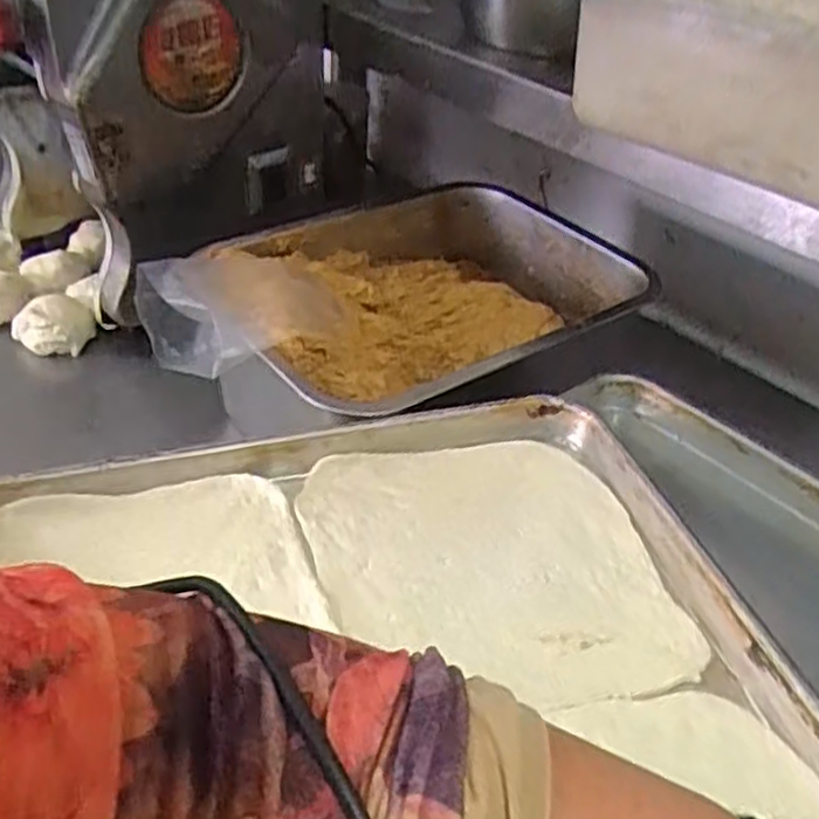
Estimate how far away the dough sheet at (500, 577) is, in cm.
47.0
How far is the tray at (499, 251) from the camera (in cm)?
70.7
